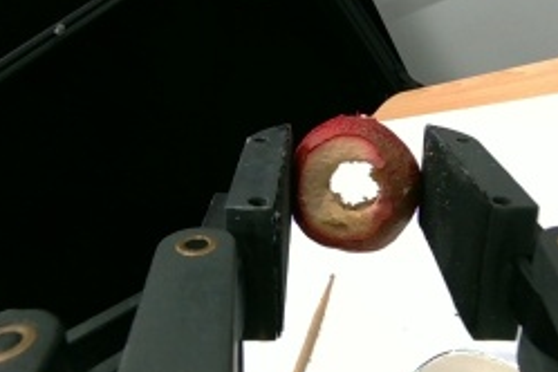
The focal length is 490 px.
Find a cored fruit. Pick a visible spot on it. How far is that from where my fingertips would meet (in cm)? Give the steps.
Where the fingertips would meet: at (353, 173), depth ≈ 11.2 cm
Cored fruit: at (346, 225), depth ≈ 8.4 cm
Forward = object depth - fingertip depth = 8.4 - 11.2 = -2.8 cm
Right of the fingertips ≈ -0.3 cm
Down from the fingertips ≈ 0.7 cm
Distance = √(forward² + right² + down²) = √((-2.8)² + (-0.3)² + 0.7²) = 2.9 cm
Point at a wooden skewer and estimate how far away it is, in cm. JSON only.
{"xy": [303, 355], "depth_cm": 33.1}
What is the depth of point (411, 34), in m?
1.751
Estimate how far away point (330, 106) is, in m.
1.512
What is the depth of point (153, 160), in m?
1.250
